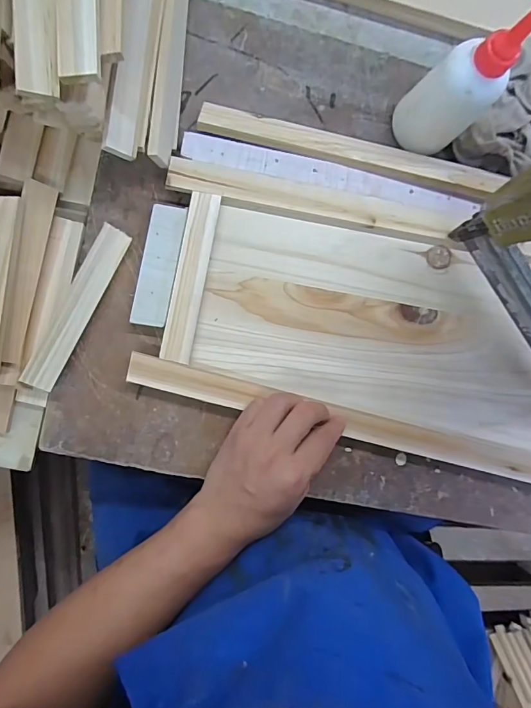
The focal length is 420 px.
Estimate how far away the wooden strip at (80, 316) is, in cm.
36.9
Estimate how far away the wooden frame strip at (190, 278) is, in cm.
37.9
